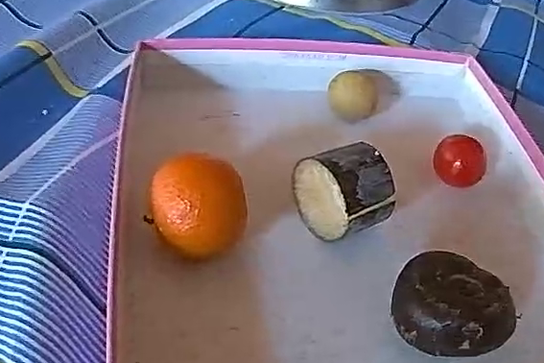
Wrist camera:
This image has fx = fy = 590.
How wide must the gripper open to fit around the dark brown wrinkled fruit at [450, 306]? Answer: That'd be about 4.5 centimeters.
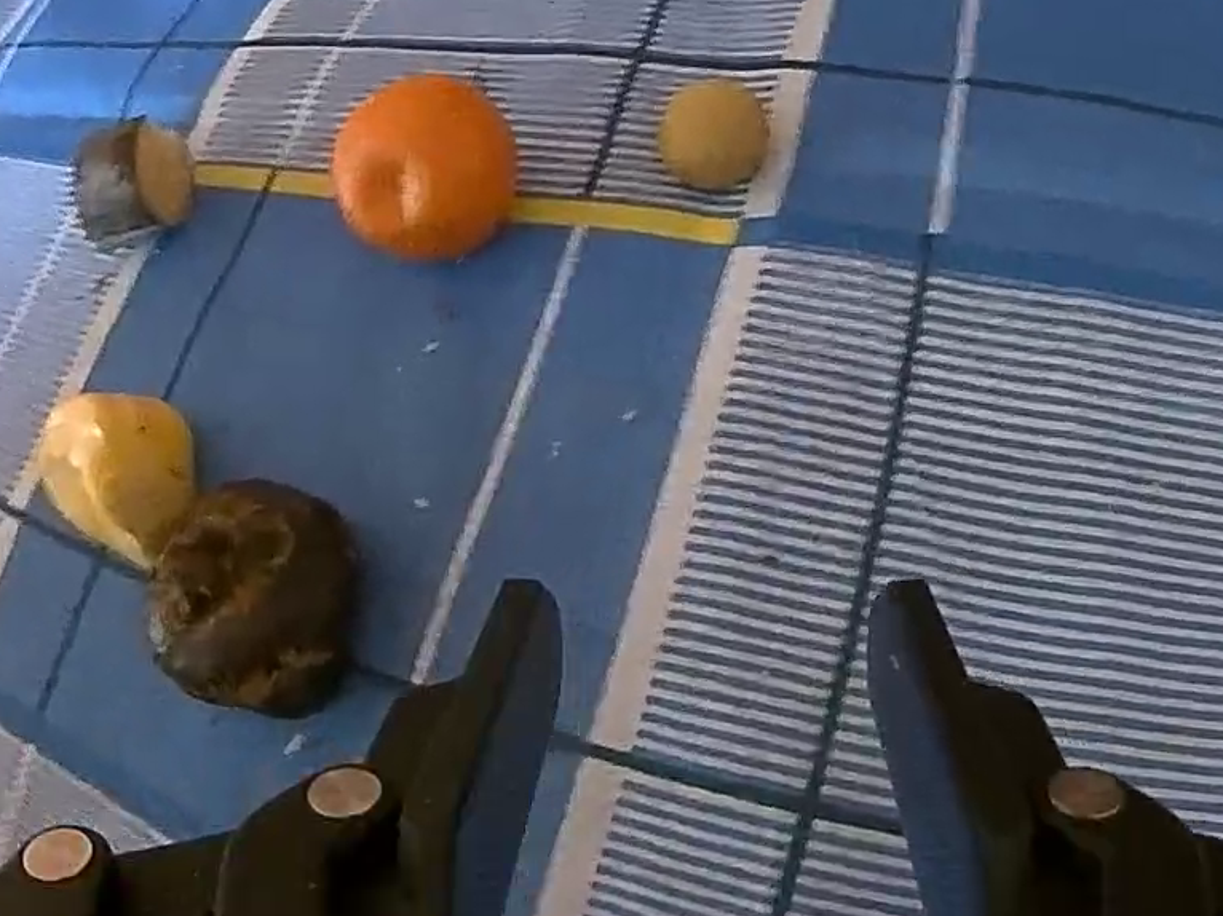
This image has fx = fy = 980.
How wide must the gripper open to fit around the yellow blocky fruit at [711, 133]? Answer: That'd be about 2.4 centimeters.
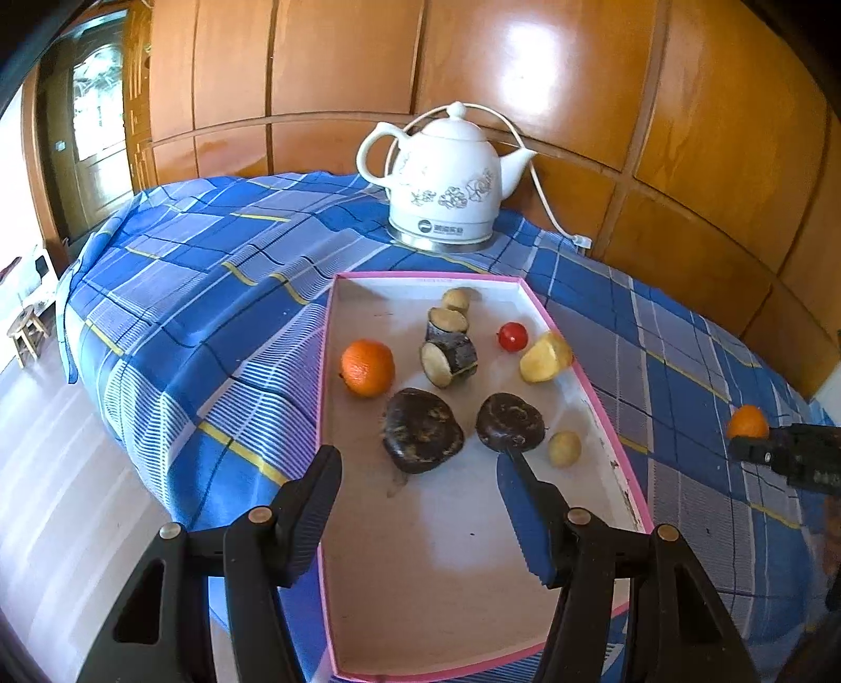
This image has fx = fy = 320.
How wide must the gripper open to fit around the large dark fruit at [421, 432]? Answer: That'd be about 4.5 centimeters.
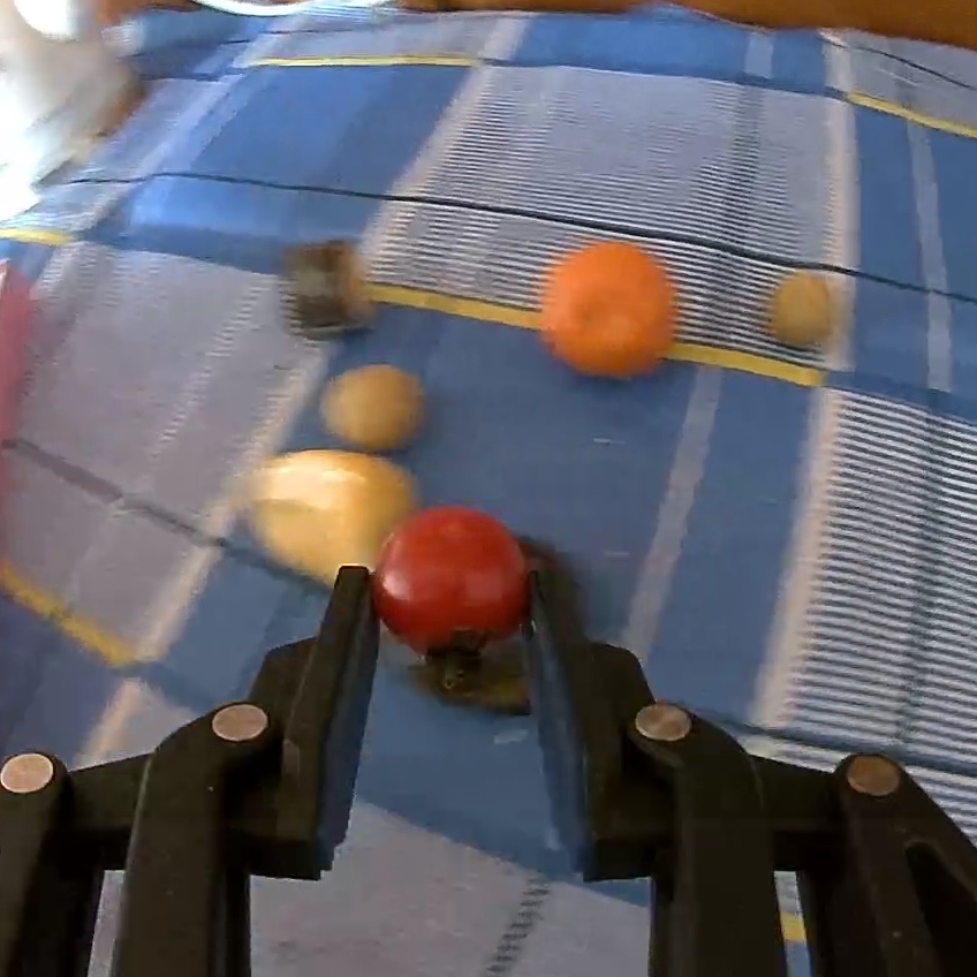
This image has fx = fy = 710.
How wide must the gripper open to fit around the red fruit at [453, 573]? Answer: That'd be about 2.4 centimeters.
